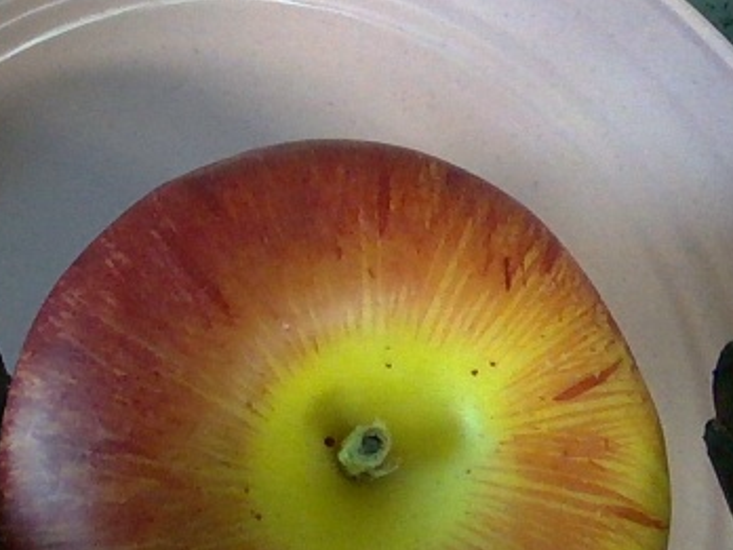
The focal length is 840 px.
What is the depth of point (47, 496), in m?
0.077
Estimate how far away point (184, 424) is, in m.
0.076
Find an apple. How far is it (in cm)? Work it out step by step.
Location: (335, 424)
Endpoints: (7, 405), (654, 405)
Apparent size = 654 - 7 = 647 px
True size ≈ 6.4 cm
Distance = focal length × true size / apparent size = 840 × 6.4 / 647 = 8.3 cm
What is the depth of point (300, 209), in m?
0.084
